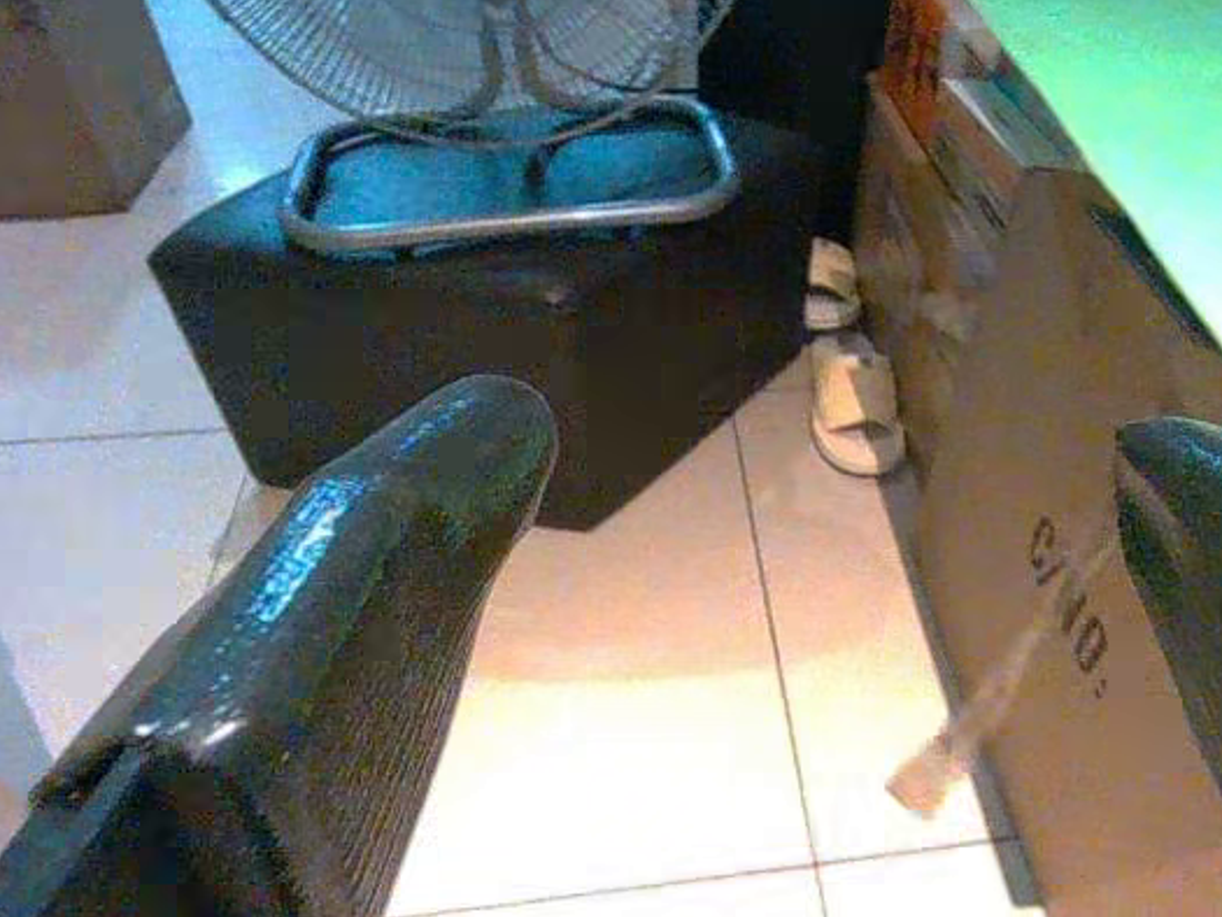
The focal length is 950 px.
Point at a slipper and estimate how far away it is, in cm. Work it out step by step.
Position in the image: (857, 431)
Edge pixels: (813, 404), (894, 404)
Span in pixels = 894 − 813 = 81 px
Physical span ≈ 8.8 cm
Depth = focal length × physical span ÷ span in pixels = 950 × 8.8 ÷ 81 = 103.2 cm
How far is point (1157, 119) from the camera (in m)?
0.486
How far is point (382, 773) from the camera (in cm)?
7.0
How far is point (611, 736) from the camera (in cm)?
80.0
